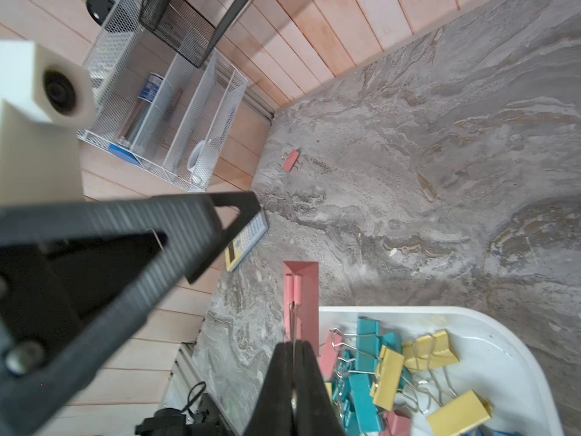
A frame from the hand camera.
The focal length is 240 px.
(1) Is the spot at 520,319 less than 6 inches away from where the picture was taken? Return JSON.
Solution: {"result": false}
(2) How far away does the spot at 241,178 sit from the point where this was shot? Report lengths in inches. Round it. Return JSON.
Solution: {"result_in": 32}
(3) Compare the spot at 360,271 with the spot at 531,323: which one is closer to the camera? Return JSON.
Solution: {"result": "spot at 531,323"}
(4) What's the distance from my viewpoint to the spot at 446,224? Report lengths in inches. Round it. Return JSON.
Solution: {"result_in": 12}
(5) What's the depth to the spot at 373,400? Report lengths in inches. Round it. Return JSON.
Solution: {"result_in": 11}
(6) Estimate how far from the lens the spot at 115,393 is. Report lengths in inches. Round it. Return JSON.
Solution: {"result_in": 25}
